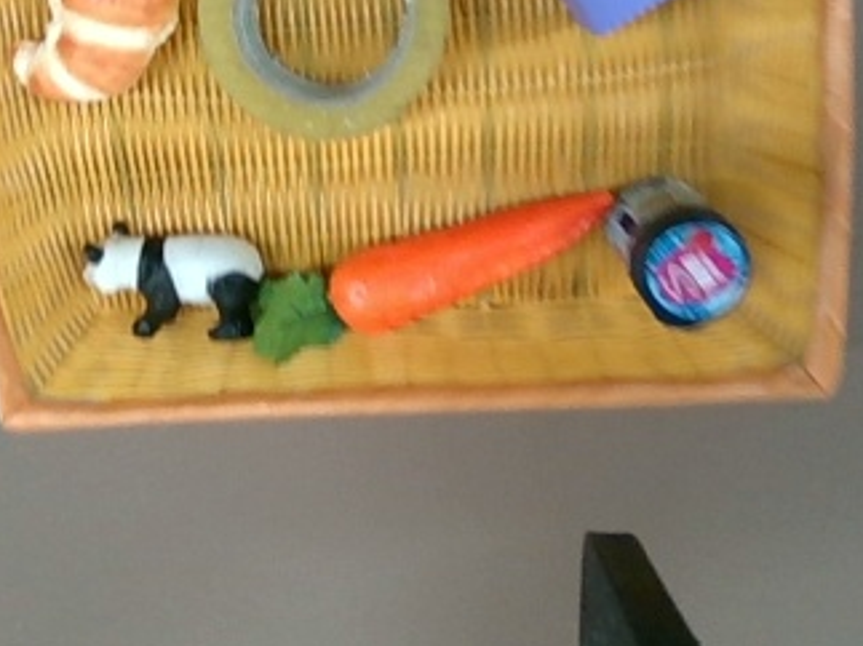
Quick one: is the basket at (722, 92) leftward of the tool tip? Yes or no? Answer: No
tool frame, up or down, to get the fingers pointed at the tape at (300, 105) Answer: up
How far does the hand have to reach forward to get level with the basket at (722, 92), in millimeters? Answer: 334
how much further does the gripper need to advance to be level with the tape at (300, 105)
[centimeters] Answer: 30.6
